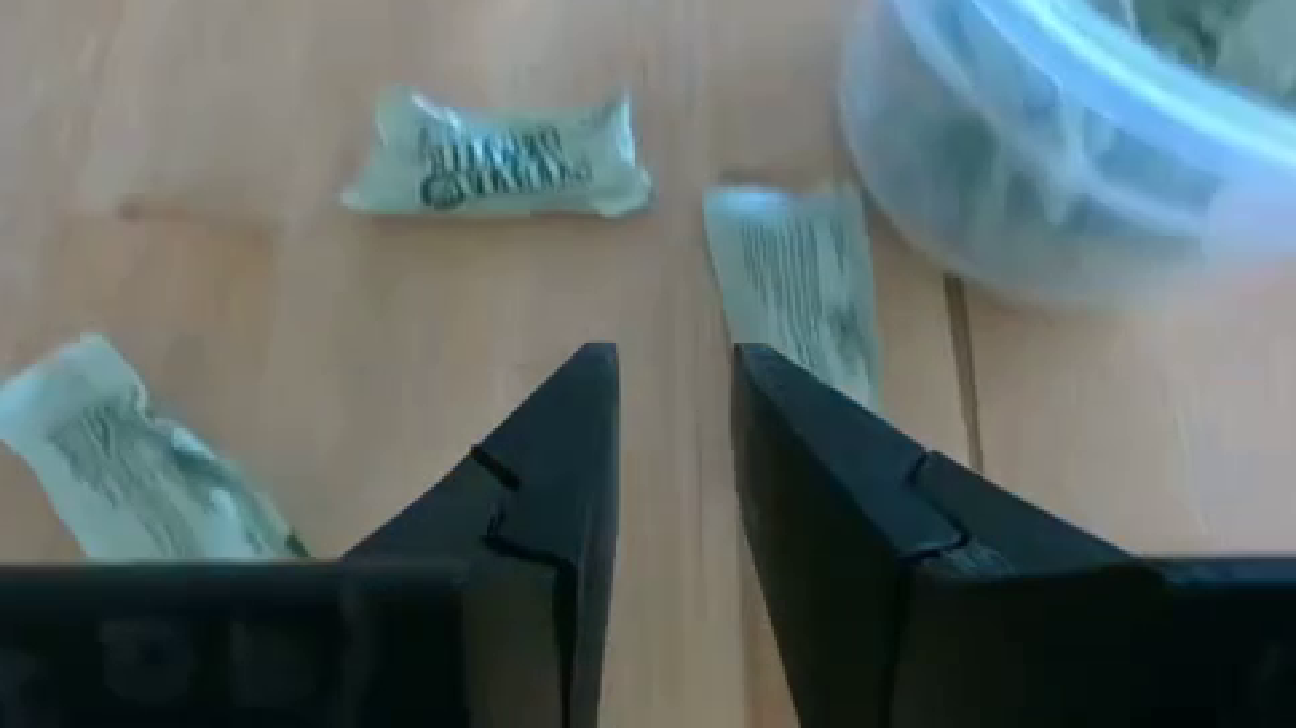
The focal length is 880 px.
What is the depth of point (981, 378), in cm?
16.4
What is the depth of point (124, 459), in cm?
14.7
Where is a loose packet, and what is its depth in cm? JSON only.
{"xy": [791, 287], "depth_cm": 16.5}
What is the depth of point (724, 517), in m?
0.153
